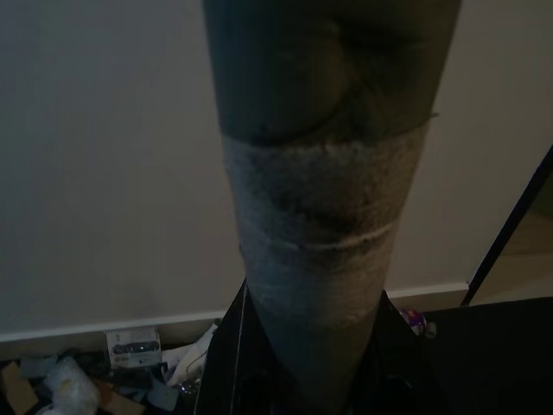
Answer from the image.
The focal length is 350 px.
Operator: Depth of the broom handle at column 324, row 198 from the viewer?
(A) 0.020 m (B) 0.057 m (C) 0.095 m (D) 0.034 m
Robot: (B) 0.057 m
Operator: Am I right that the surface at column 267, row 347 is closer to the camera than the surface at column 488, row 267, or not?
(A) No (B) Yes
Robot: (B) Yes
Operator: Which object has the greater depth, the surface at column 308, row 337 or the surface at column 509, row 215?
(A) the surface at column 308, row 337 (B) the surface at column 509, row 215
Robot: (B) the surface at column 509, row 215
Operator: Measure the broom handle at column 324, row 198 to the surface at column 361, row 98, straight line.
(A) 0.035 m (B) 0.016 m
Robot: (B) 0.016 m
